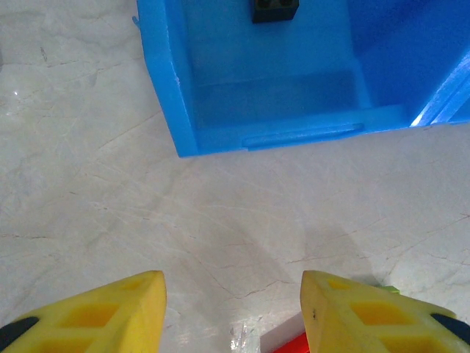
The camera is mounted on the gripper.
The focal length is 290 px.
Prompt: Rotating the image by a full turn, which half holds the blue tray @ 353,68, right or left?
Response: right

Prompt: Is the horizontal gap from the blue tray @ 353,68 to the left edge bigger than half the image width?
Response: yes

